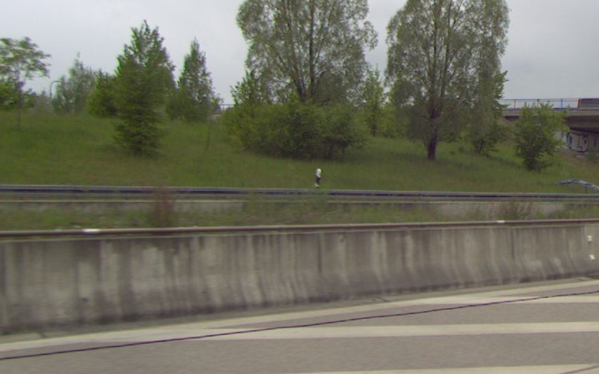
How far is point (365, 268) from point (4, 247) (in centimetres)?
415

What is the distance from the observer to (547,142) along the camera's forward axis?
2180 inches

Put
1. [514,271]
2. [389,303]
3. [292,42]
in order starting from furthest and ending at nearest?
[292,42] → [514,271] → [389,303]

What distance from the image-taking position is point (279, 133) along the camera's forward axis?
39.3 metres

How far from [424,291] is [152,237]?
3605mm

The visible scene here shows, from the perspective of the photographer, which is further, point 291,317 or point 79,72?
point 79,72

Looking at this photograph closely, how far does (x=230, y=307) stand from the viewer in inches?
343

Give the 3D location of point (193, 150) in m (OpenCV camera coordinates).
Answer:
(-4.86, -1.64, 37.70)

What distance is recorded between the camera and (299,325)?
7.87 meters

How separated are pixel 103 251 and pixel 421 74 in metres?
37.1

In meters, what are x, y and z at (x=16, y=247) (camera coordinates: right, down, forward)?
(-2.61, 0.55, 7.82)

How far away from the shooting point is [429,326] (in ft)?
25.7

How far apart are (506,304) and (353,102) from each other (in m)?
37.8

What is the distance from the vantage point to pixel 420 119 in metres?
44.4

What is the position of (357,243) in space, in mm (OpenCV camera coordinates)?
(762, 698, 9842)

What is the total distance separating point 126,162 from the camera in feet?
108

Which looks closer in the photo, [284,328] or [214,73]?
[284,328]

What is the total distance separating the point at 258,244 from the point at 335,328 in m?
1.75

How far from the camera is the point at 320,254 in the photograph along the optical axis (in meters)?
9.53

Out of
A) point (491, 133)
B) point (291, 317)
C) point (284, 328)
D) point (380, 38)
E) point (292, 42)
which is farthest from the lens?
point (491, 133)

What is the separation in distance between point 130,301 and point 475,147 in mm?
50405

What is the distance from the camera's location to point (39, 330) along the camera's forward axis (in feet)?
25.4

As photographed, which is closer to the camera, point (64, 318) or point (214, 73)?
point (64, 318)
